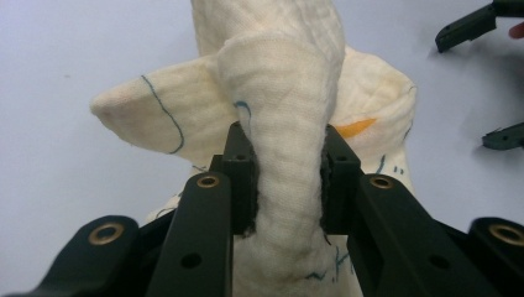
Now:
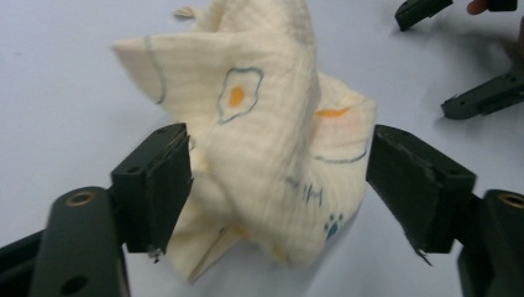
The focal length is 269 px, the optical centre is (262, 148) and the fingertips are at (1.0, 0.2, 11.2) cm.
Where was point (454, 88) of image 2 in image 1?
[494, 116]
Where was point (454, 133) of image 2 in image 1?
[492, 162]
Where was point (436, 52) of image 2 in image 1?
[475, 75]
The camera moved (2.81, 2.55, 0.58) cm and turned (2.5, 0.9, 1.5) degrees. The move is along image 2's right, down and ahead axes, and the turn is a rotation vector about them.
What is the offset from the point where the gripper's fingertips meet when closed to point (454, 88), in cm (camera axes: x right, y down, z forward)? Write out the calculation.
In image 1: (494, 116)
Lens distortion: small
Without the rotation = (494, 116) rotated by (-2.5, -0.9, -1.5) degrees = (485, 122)
Parallax in y = 122 - 88 = 34 px
Pixels from centre = 122 - 148 = -26 px
Depth = (focal length * move down - pixels from centre * move ahead) / parallax = (269 * 2.55 - (-26) * 0.58) / 34 = (685.95 - (-15.08)) / 34 = 701.03 / 34 = 20.6 cm
Right of the camera: about 14.9 cm
Down from the camera: about -4.7 cm
Offset = (right, down, depth) - fingertips = (14.9, -4.7, 20.6) - (1.0, 0.2, 11.2) = (13.9, -4.9, 9.4) cm
Between the fingers? no
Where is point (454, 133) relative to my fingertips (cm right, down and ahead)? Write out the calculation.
In image 1: (492, 162)
Lens distortion: small
Without the rotation = (492, 162) rotated by (-2.5, -0.9, -1.5) degrees = (486, 168)
Parallax in y = 168 - 133 = 35 px
Pixels from centre = 168 - 148 = 20 px
Depth = (focal length * move down - pixels from centre * move ahead) / parallax = (269 * 2.55 - 20 * 0.58) / 35 = (685.95 - 11.6) / 35 = 674.35 / 35 = 19.3 cm
Right of the camera = (x - centre x) * depth / focal length = (454 - 262) * 19.3 / 269 = 13.8 cm
Down from the camera = (y - centre y) * depth / focal length = (133 - 148) * 19.3 / 269 = -1.1 cm
Offset = (right, down, depth) - fingertips = (13.8, -1.1, 19.3) - (1.0, 0.2, 11.2) = (12.8, -1.3, 8.1) cm
Between the fingers? no
